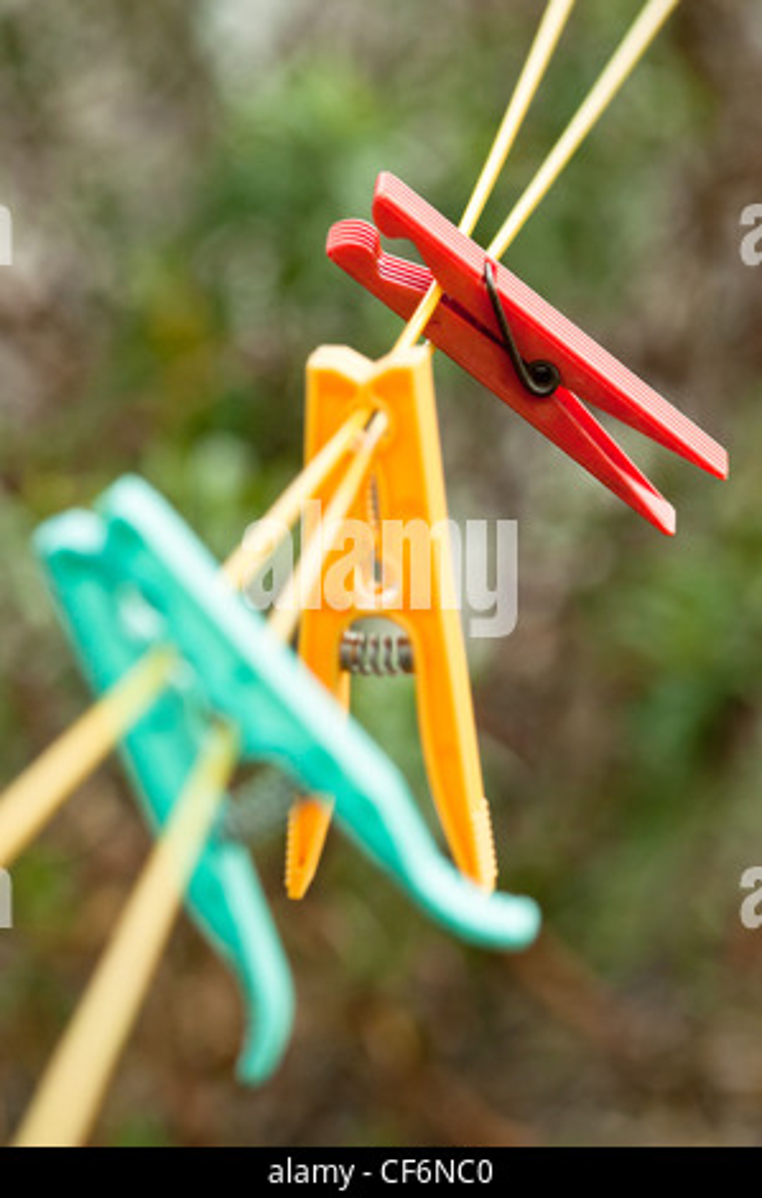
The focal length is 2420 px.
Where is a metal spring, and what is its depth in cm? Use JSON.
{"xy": [375, 653], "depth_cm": 34.8}
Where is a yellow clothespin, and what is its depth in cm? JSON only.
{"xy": [393, 597], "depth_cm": 34.6}
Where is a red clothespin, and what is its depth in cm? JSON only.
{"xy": [518, 347], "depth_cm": 35.5}
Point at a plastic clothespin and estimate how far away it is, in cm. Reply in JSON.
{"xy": [271, 717], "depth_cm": 29.4}
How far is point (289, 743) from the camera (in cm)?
29.1
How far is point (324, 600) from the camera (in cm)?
34.9
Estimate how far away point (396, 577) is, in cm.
34.8
